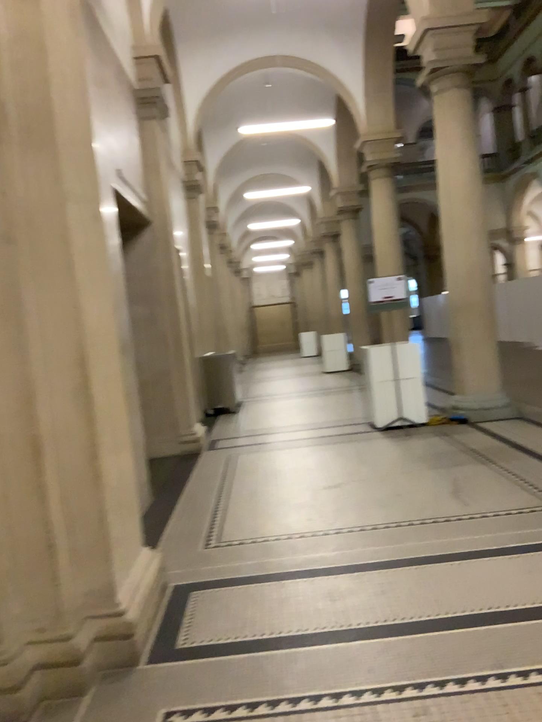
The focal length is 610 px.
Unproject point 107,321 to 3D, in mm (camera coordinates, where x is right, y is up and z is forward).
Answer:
(-802, 192, 2966)

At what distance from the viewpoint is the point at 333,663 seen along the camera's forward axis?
2.46 metres

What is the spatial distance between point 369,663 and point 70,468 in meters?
1.49

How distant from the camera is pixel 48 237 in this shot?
264 cm

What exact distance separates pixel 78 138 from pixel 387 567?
272cm

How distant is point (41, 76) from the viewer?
2654 millimetres

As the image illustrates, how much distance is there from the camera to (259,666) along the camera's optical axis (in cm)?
249

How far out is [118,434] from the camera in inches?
120

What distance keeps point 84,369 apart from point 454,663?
194 centimetres

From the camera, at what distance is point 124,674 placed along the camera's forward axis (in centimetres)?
257

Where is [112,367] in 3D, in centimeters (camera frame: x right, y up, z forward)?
(-80, -3, 305)

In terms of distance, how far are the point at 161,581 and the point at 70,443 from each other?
124cm

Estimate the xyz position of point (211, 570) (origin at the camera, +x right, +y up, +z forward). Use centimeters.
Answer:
(-34, -122, 352)

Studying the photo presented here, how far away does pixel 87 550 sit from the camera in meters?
2.71

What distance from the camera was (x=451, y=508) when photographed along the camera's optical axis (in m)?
4.14

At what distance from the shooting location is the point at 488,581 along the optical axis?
301 cm

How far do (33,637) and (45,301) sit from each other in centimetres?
138

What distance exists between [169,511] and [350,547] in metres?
1.70
